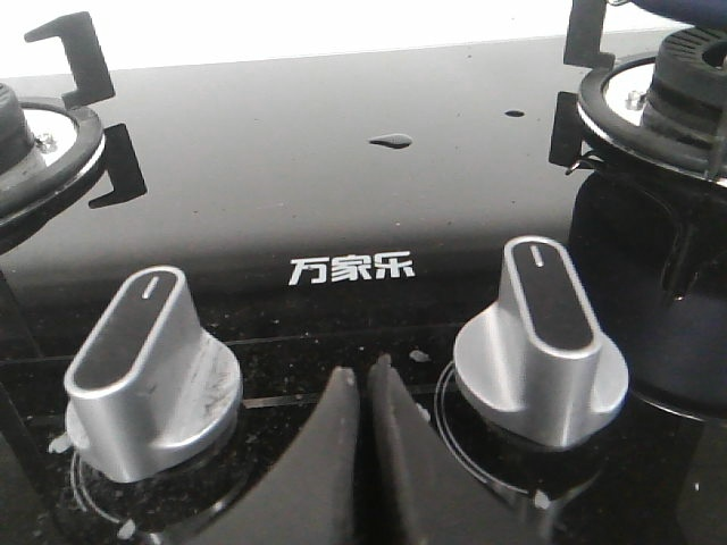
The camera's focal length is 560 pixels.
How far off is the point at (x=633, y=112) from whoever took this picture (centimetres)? 29.8 centimetres
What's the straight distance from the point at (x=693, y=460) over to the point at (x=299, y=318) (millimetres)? 121 millimetres
